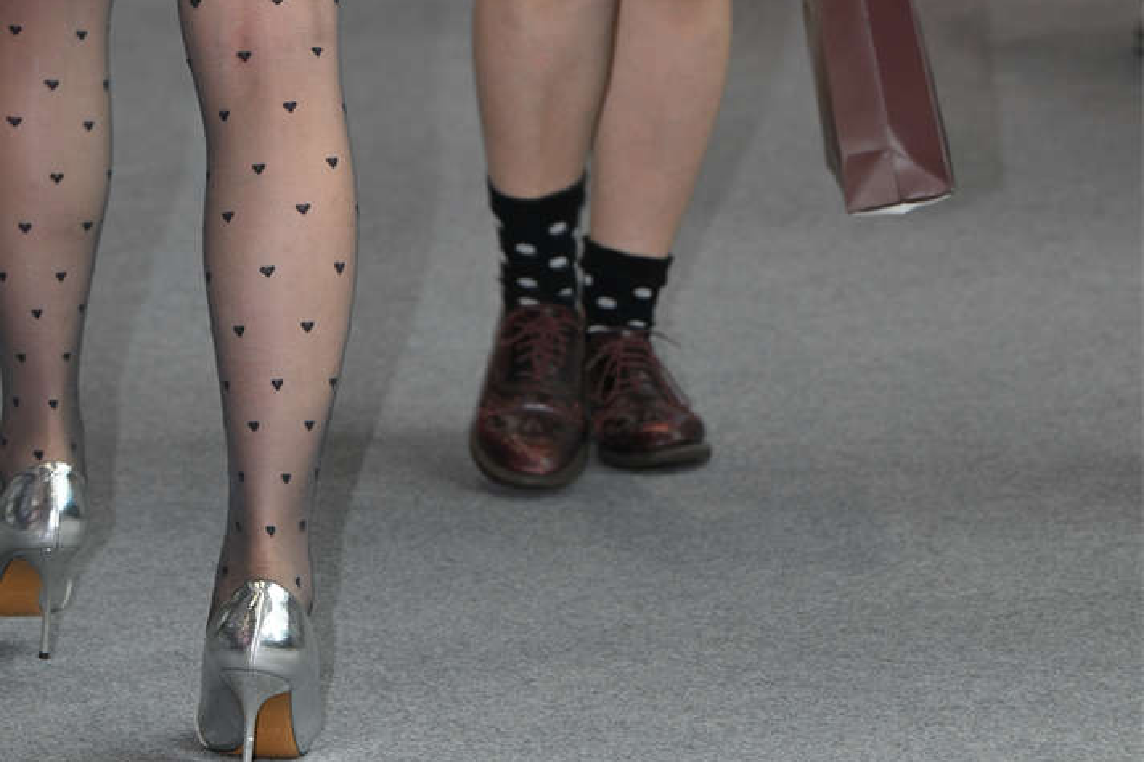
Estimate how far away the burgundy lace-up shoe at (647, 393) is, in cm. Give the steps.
Opposite edges: (643, 330), (643, 474)
True size across the view: about 12.4 cm
Apparent size = 474 - 330 = 144 px
Focal length: about 7620 px
Depth = focal length * true size / apparent size = 7620 * 12.4 / 144 = 656.2 cm
